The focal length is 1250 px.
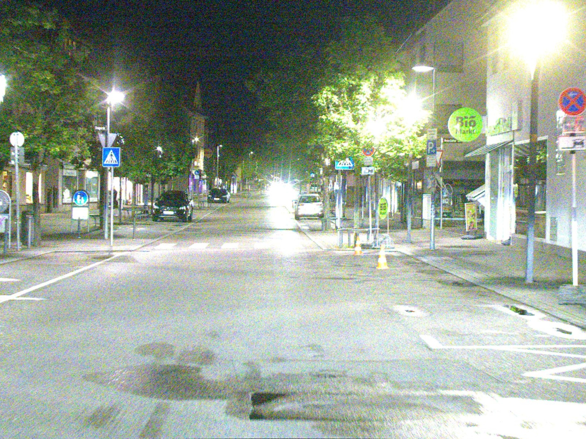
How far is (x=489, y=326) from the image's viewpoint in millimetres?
15228

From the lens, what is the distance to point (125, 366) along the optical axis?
38.3 ft

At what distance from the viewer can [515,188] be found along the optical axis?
39171mm

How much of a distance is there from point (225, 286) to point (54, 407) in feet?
42.1

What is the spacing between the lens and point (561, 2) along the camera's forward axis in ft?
105

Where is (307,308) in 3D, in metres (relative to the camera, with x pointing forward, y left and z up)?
(17.64, -0.21, -1.25)

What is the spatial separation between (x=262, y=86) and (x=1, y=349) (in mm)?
42297

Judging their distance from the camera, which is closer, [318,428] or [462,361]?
[318,428]

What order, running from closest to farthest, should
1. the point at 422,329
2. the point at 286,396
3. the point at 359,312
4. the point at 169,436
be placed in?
the point at 169,436 → the point at 286,396 → the point at 422,329 → the point at 359,312

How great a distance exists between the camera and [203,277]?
80.8 ft

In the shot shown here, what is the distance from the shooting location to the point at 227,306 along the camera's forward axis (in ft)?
59.2

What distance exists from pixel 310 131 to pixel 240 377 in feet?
140

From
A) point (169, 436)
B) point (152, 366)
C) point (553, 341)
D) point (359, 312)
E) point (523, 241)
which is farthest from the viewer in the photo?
point (523, 241)

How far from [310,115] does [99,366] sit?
41.1 m

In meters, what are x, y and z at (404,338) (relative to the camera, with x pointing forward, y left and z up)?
(13.97, -1.24, -1.31)

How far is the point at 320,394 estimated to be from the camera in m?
10.0

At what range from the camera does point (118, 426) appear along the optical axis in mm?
8495

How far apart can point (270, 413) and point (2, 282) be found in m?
13.9

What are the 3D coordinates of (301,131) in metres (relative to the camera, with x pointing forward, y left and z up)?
(53.71, -0.39, 3.76)

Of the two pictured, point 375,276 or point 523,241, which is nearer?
point 375,276

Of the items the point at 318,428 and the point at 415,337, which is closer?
the point at 318,428

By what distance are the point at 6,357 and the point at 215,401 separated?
3298 millimetres

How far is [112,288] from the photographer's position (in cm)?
2120
